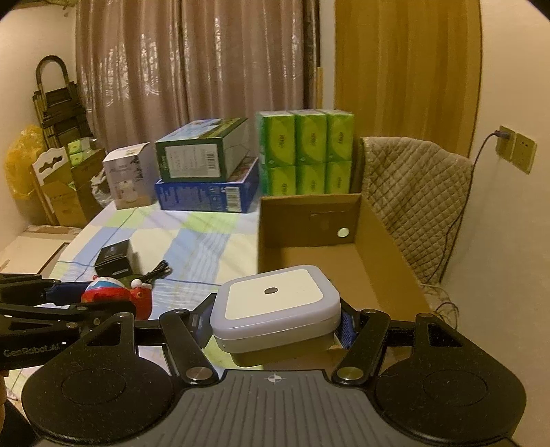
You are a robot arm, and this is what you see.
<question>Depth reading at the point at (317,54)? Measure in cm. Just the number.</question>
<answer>118.6</answer>
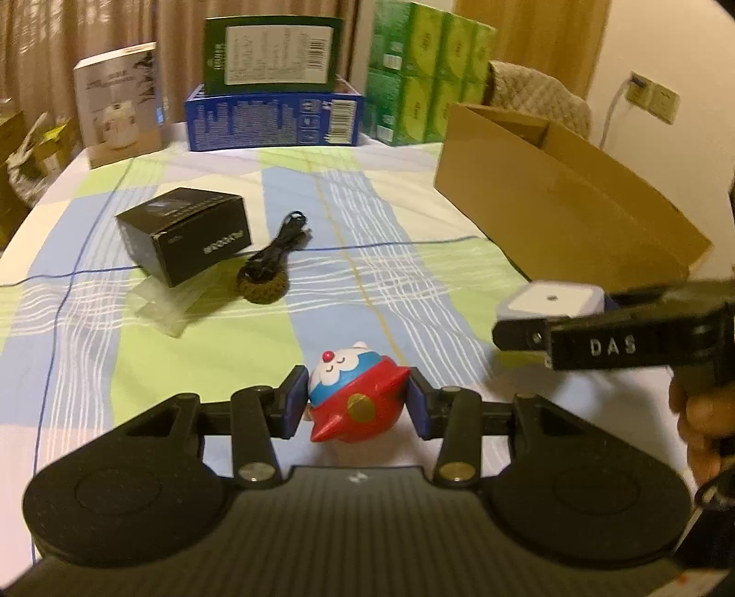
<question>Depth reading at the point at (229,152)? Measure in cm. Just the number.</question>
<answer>47.0</answer>
